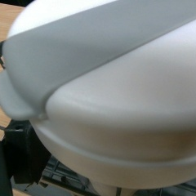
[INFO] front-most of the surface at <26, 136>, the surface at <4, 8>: The surface at <26, 136>
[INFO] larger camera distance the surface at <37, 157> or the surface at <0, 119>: The surface at <0, 119>
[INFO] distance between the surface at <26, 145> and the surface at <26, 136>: 0.3 centimeters
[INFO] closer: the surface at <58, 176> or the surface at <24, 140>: The surface at <24, 140>
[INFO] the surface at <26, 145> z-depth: 7.0 centimeters
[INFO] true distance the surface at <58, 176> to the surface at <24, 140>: 11.5 centimeters
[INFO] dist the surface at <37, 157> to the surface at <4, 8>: 48.3 centimeters
